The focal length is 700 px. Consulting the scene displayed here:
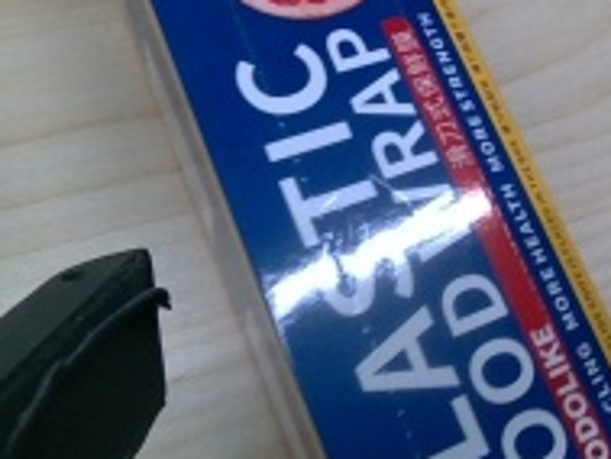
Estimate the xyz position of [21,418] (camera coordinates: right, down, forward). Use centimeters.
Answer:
(-2.5, 1.7, 6.7)

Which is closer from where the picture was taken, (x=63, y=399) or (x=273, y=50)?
(x=63, y=399)

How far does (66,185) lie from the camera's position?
0.16m

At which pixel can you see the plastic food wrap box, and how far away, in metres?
(418, 237), 0.106 metres

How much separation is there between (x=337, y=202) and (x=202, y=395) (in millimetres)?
61

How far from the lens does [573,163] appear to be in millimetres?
177

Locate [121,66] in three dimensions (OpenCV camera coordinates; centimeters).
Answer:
(-4.2, -3.8, 16.8)

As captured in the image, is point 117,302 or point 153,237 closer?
point 117,302

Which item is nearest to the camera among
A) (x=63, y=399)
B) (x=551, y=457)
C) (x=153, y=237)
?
(x=63, y=399)

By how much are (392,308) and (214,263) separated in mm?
63

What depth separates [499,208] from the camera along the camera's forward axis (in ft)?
0.36

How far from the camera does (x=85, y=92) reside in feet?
0.54

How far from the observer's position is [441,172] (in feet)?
0.36

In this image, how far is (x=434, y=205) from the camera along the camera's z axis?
0.354 feet

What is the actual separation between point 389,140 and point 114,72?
0.08m

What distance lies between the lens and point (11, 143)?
0.16 meters

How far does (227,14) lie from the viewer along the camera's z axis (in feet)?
0.38

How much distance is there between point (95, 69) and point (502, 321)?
112 millimetres
